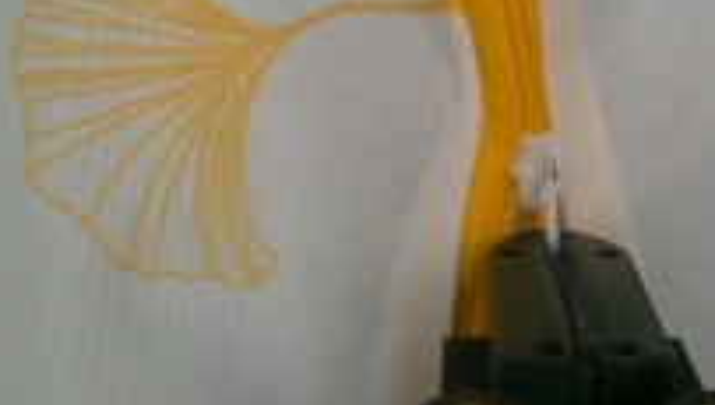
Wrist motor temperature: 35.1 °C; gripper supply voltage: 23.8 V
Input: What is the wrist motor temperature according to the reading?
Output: 35.1 °C
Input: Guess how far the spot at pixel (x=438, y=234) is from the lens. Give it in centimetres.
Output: 9.7 centimeters
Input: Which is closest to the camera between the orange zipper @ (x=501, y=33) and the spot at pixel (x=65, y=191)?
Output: The orange zipper @ (x=501, y=33)
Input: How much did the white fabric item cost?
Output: The photo can't show that.
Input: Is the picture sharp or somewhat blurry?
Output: It is somewhat blurry, with soft edges and little fine detail.
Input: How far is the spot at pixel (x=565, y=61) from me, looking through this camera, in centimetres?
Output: 10.5 centimeters
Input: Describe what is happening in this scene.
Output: A dark gripper is holding or reaching for the small white pull of a zipper. The zipper has a yellow-orange band and runs through white, finely textured fabric. A fan-shaped leaf design in yellow lines decorates the fabric on the left.
